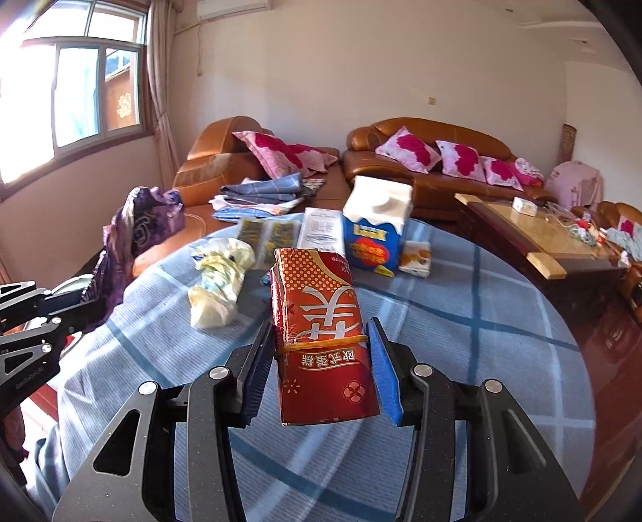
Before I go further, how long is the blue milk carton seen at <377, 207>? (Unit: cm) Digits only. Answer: 11.0
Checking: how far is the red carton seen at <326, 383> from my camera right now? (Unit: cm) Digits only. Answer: 9.7
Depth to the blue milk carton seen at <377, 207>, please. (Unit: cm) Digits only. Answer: 26.0
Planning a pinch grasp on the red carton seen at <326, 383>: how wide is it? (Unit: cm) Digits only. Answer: 4.0
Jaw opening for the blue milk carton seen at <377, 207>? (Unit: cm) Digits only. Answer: 7.1
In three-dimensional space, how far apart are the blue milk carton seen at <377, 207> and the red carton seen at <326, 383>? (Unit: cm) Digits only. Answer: 20.7
